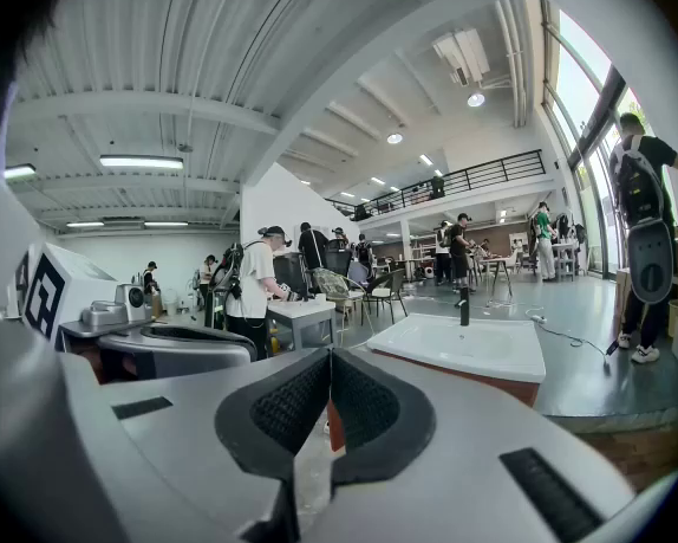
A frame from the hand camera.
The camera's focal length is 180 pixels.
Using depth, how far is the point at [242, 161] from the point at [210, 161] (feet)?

Straight line: 1.7 feet.

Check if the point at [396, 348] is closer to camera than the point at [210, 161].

yep

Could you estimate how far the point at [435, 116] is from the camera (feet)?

Its depth is about 13.7 feet.

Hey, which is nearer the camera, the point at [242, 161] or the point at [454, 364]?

It looks like the point at [454, 364] is nearer.

